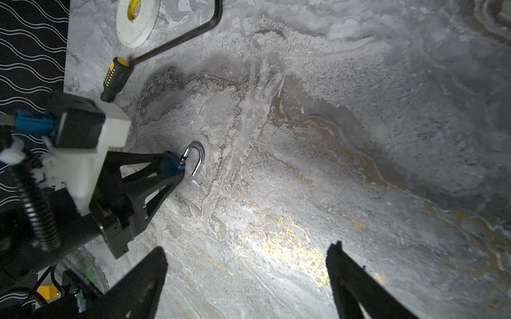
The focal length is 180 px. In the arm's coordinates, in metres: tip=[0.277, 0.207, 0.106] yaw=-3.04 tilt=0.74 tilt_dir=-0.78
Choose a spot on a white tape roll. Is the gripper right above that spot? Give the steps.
White tape roll: pixel (137, 12)
Where the gripper would land: (292, 216)
Error right in the image ≈ -0.260 m
Error up in the image ≈ 0.302 m
Image right, in the arm's axes = (cos(yaw), sin(yaw)) = (cos(-3.04), sin(-3.04)) = (-0.995, -0.101)
Image up, in the arm's axes = (-sin(yaw), cos(yaw)) = (0.101, -0.995)
Move = error right × image right + error up × image up = -0.260 × (-0.995, -0.101) + 0.302 × (0.101, -0.995) = (0.289, -0.274) m
Goal = tip + move = (0.277, 0.207) + (0.289, -0.274) = (0.566, -0.067) m
Distance to move = √(0.289² + (-0.274)²) = 0.398 m
Lined up (within 0.02 m)? 0.398 ≥ 0.02, so no
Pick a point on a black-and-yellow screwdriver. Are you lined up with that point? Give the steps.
Black-and-yellow screwdriver: pixel (121, 67)
Where the gripper would land: (292, 216)
Error right in the image ≈ -0.279 m
Error up in the image ≈ 0.208 m
Image right, in the arm's axes = (cos(yaw), sin(yaw)) = (cos(-3.04), sin(-3.04)) = (-0.995, -0.101)
Image up, in the arm's axes = (-sin(yaw), cos(yaw)) = (0.101, -0.995)
Move = error right × image right + error up × image up = -0.279 × (-0.995, -0.101) + 0.208 × (0.101, -0.995) = (0.299, -0.179) m
Goal = tip + move = (0.277, 0.207) + (0.299, -0.179) = (0.576, 0.028) m
Distance to move = √(0.299² + (-0.179)²) = 0.348 m
Lined up (within 0.02 m)? 0.348 ≥ 0.02, so no
